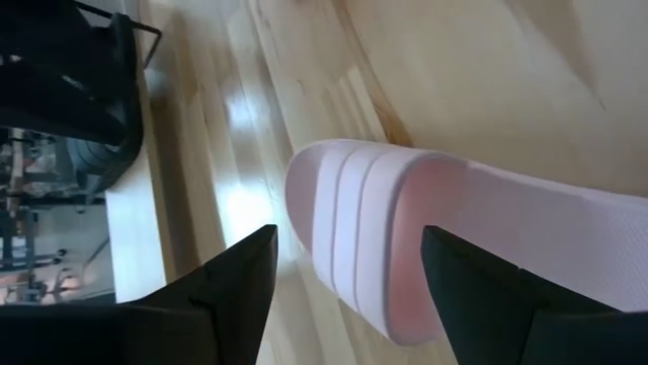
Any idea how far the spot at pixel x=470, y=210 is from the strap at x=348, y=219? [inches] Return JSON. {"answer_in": 2.5}
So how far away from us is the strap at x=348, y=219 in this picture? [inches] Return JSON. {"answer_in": 6.8}
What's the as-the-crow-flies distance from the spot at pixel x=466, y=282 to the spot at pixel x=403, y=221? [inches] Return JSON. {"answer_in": 3.1}
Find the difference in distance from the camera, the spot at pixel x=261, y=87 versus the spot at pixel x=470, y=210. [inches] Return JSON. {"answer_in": 6.7}
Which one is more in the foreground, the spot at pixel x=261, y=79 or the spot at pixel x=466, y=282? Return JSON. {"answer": "spot at pixel x=466, y=282"}
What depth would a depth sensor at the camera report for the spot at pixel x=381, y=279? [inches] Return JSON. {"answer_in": 6.0}
